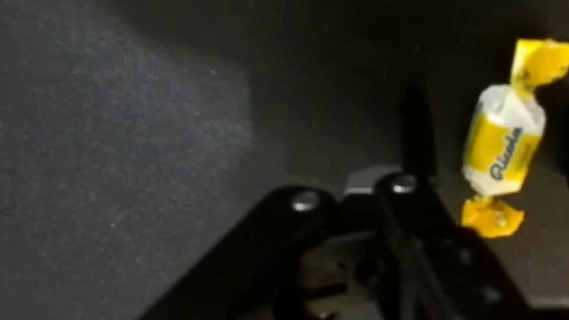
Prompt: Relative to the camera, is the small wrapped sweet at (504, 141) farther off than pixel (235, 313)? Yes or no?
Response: Yes

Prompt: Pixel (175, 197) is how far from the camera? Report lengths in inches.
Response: Pixel (175, 197) sits about 7 in away.

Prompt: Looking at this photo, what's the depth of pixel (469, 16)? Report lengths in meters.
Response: It's roughly 0.15 m from the lens.

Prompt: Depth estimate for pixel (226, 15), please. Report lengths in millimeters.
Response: Depth: 159 mm.

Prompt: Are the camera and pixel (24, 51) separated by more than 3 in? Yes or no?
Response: Yes

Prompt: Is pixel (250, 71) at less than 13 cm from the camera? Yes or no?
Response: No

